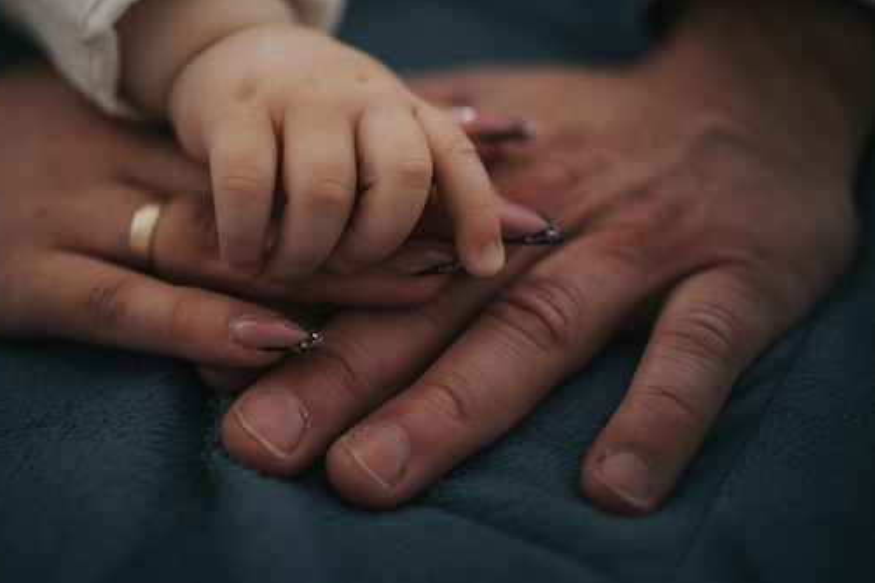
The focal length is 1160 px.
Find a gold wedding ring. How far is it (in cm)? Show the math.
Position in the image: (144, 231)
Endpoints: (140, 264), (151, 199)
Apparent span = √((151 - 140)² + (264 - 199)²) = 66 px
Actual span ≈ 1.6 cm
Distance = focal length · actual span / apparent span = 1160 · 1.6 / 66 = 28.1 cm
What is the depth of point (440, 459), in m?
0.248
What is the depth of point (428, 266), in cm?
26.2
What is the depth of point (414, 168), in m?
0.239
